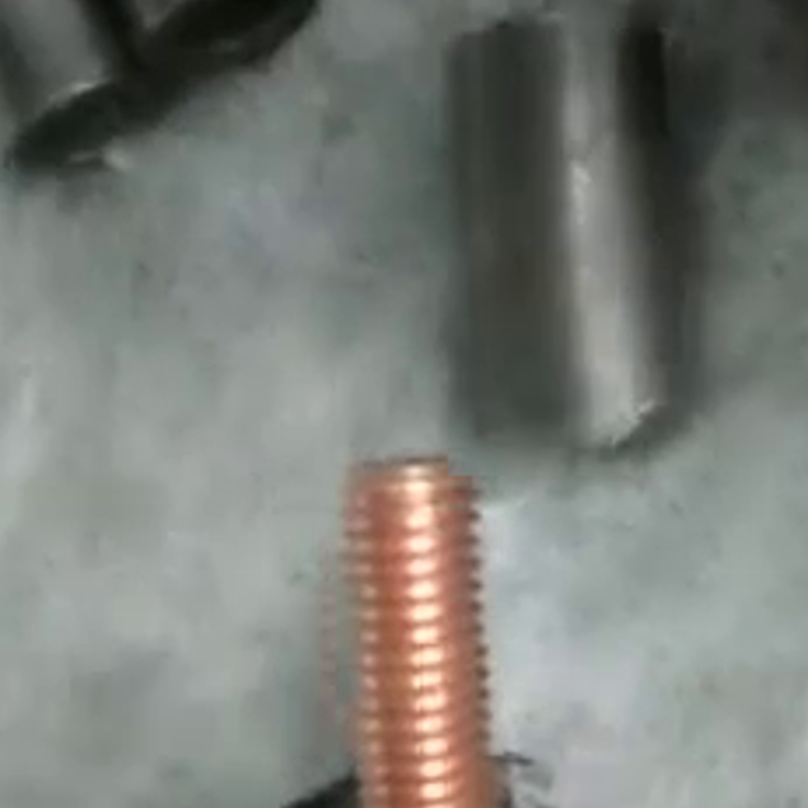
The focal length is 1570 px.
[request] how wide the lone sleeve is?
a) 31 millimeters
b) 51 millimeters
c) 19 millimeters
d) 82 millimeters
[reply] c)
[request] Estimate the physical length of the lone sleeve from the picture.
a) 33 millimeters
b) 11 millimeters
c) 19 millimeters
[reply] a)
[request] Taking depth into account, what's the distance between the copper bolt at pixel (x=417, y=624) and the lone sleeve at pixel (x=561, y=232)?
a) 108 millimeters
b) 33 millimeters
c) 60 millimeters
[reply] b)
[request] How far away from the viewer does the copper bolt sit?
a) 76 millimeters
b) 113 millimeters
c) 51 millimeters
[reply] b)
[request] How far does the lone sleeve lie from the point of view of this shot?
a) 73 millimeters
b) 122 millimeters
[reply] b)
